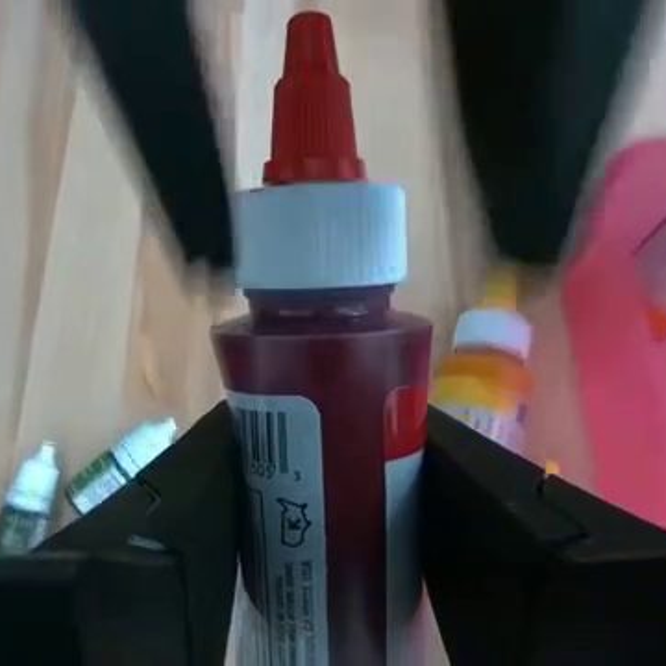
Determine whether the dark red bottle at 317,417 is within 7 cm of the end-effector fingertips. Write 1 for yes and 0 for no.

1

